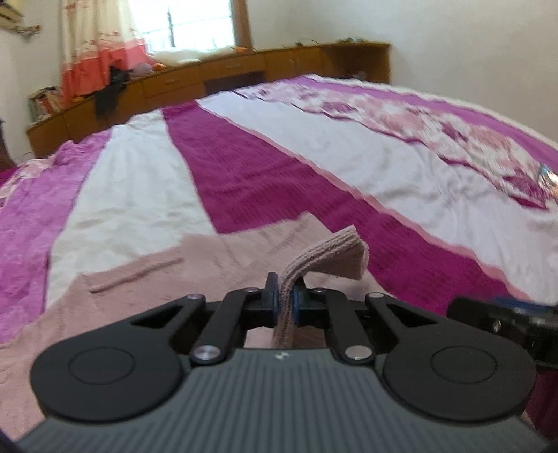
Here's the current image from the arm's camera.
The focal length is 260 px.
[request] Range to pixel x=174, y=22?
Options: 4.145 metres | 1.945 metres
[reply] 1.945 metres
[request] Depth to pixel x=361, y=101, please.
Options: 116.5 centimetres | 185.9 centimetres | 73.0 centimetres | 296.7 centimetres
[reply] 73.0 centimetres
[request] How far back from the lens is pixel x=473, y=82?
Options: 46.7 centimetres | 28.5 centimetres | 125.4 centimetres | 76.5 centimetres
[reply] 125.4 centimetres
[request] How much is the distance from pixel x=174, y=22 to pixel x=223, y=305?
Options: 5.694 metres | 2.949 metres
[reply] 2.949 metres
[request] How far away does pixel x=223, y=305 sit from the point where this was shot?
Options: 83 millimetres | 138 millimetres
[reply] 83 millimetres
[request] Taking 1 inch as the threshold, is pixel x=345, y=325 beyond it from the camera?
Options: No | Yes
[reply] Yes
